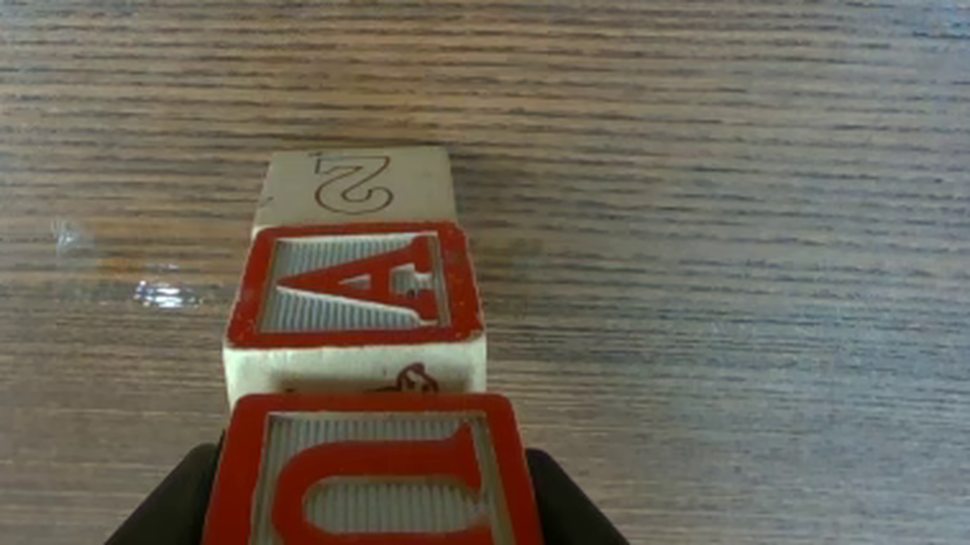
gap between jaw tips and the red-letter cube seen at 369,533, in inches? ~0.8 in
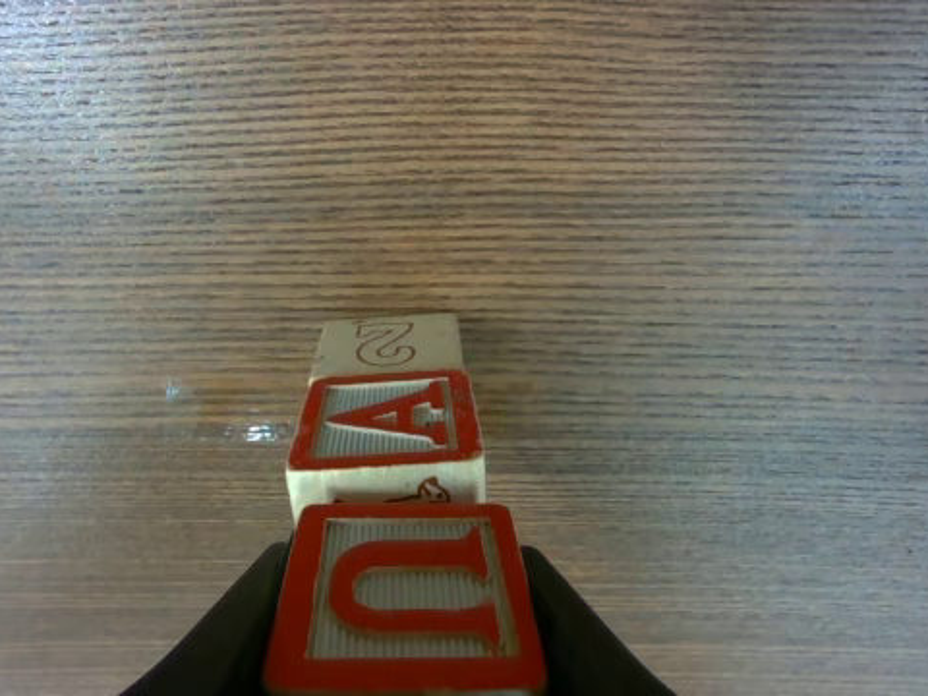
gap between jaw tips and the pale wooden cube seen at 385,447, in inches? ~0.8 in
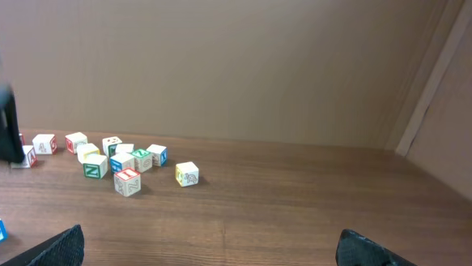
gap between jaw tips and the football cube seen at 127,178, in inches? ~13.2 in
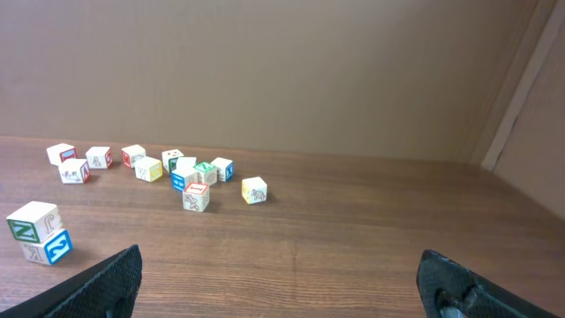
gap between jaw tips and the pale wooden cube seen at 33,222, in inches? ~12.1 in
